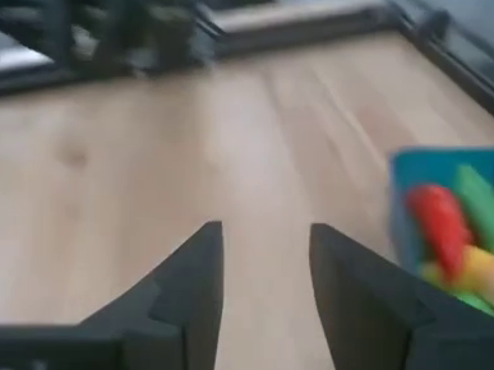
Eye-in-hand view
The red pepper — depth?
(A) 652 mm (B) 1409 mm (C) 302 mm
(C) 302 mm

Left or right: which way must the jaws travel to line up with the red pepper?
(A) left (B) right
(B) right

